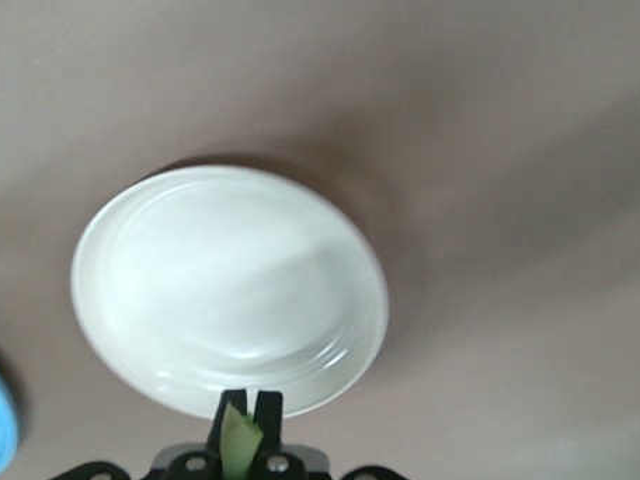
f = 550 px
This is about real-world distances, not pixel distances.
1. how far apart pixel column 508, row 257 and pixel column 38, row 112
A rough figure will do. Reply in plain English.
From pixel column 508, row 257 to pixel column 38, row 112 it is 12 inches.
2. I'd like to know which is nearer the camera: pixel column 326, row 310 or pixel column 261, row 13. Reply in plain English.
Between pixel column 326, row 310 and pixel column 261, row 13, the lens is nearest to pixel column 261, row 13.
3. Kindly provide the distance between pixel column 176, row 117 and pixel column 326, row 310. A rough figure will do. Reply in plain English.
The estimated distance from pixel column 326, row 310 to pixel column 176, row 117 is 6 inches.
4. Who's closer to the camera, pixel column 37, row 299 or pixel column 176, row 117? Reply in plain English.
Of pixel column 176, row 117 and pixel column 37, row 299, the one nearer the lens is pixel column 176, row 117.
